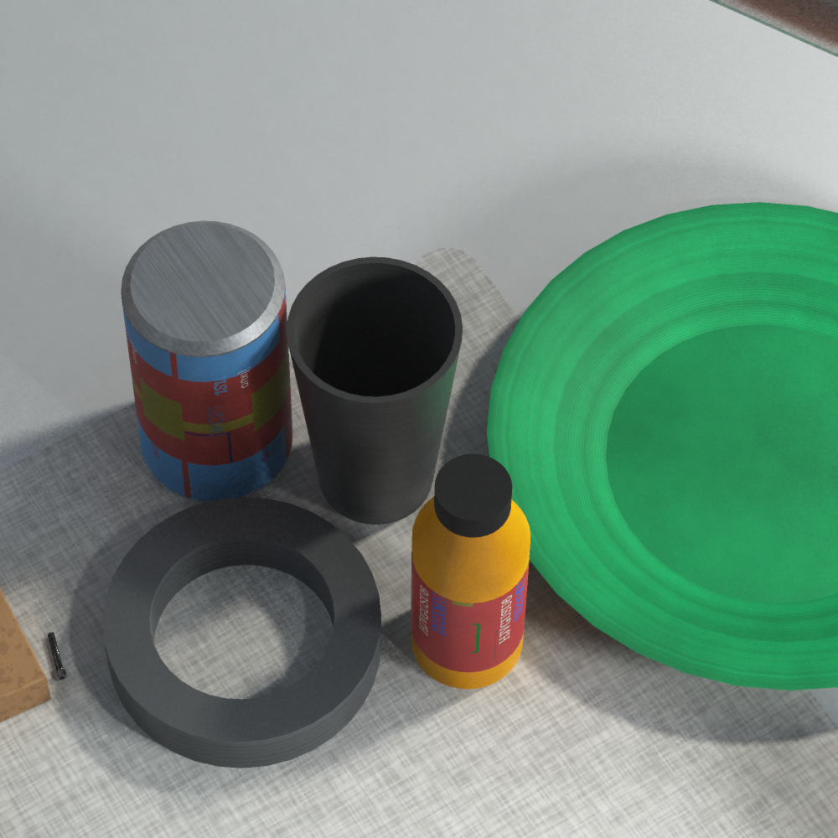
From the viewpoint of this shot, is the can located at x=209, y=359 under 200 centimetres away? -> yes
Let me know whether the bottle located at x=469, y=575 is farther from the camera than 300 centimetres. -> no
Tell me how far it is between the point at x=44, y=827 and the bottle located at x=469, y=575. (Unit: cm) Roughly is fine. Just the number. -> 20
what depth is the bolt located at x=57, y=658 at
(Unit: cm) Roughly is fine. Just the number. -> 129
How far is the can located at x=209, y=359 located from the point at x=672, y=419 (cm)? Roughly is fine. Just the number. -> 23
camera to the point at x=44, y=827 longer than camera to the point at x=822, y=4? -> yes
